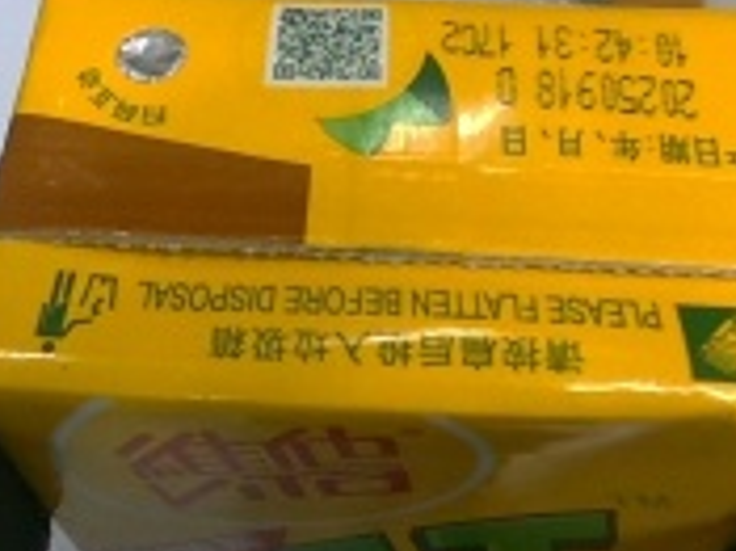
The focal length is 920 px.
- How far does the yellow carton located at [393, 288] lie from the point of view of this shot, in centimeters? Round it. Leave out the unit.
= 7
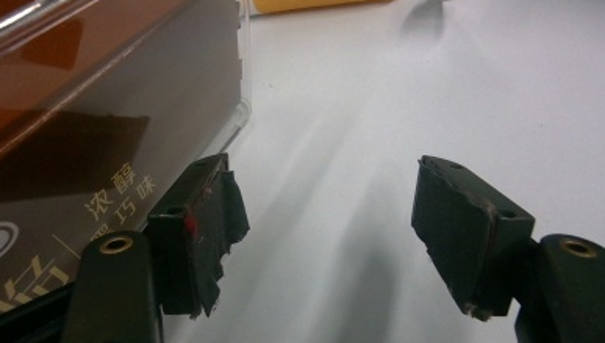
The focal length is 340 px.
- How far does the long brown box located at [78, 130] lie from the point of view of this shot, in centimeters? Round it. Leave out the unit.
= 7
